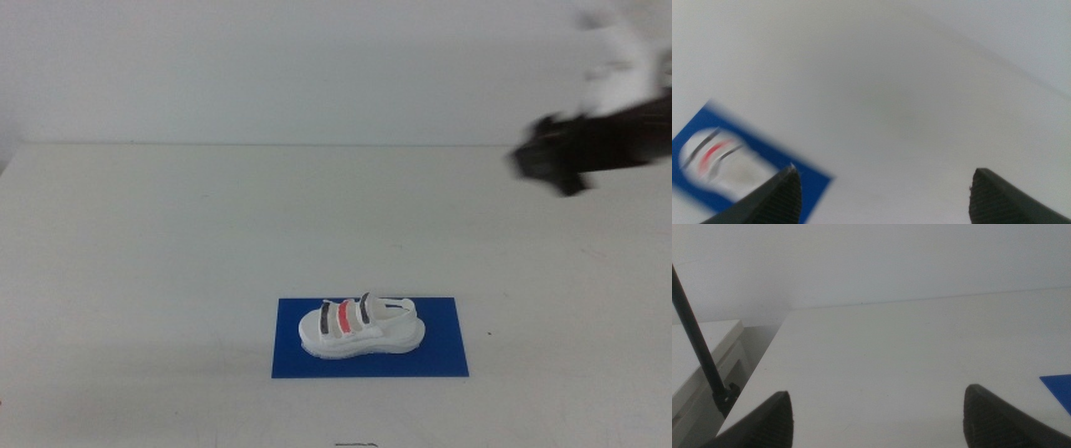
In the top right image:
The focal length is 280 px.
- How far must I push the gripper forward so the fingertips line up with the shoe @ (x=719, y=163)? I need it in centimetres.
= 18.2
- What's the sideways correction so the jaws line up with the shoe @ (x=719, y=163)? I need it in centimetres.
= 18.1 to the left
